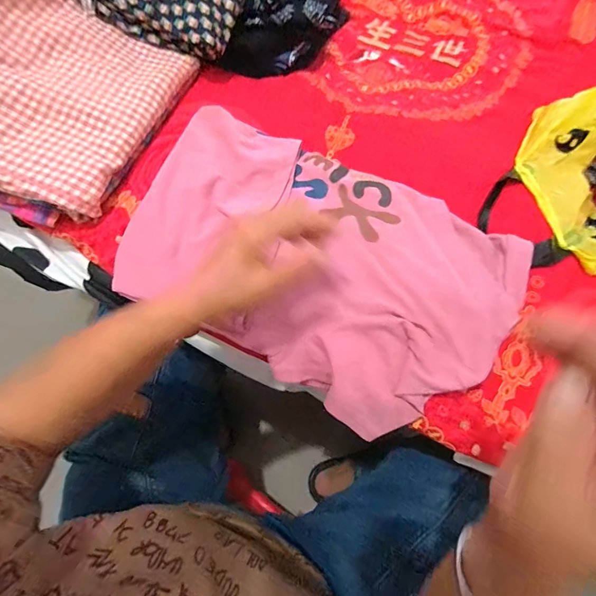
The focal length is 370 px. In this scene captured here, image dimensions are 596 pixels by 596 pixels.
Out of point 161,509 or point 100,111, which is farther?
point 100,111

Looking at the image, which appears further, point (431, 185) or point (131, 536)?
point (431, 185)

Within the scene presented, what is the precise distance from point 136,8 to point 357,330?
1.562 feet

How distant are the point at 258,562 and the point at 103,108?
19.17 inches

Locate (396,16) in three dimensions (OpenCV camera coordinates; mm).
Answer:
(171, -491, 647)

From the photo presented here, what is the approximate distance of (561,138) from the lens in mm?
459

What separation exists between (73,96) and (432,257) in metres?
0.45

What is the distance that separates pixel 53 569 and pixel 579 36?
95.4cm

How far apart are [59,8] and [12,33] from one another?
0.228ft

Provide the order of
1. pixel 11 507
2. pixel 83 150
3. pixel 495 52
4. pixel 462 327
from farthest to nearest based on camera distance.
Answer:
pixel 495 52
pixel 83 150
pixel 462 327
pixel 11 507

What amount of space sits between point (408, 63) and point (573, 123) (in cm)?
26.6

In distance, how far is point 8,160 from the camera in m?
0.38

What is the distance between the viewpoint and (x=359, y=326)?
380 millimetres

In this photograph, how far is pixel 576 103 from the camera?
47.4 cm

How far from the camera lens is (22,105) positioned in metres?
0.41

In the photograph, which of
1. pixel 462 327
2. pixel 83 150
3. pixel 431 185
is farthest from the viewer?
pixel 431 185

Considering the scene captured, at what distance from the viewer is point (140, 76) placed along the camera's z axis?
461 mm

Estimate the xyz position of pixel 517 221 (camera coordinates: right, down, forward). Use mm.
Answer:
(256, -89, 431)

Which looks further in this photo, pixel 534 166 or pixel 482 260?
pixel 534 166

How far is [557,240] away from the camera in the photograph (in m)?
0.43

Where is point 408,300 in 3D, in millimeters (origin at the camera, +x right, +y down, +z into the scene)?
(113, 2, 380)

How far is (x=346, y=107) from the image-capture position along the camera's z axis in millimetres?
506

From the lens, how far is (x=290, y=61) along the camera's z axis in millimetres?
537
